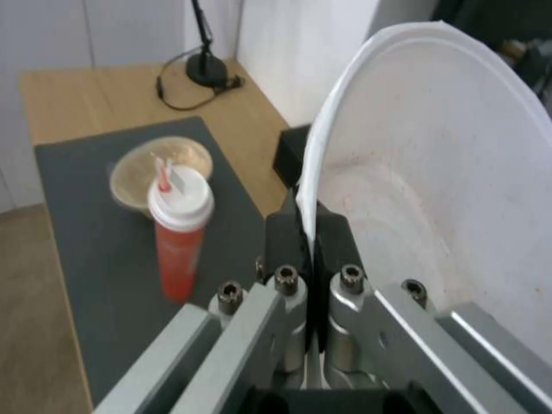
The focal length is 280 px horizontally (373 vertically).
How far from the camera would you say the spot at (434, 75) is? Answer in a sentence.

The spot at (434, 75) sits 166mm from the camera.

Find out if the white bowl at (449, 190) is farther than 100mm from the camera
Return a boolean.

True

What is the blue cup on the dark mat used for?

The cup on the mat isn't blue; it's red with a white lid.

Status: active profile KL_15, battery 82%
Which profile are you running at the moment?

I'm running profile KL_15.

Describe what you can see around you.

My gripper is holding the rim of a large white container over a wooden table with a dark mat. On the mat are a red cup with a white lid and a pale bowl. A black stand with a cable sits at the far end of the table, near a white wall.

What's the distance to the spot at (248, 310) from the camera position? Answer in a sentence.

Seen from the camera, the spot at (248, 310) lies at a depth of 74mm.

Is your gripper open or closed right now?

Closed on a white rim

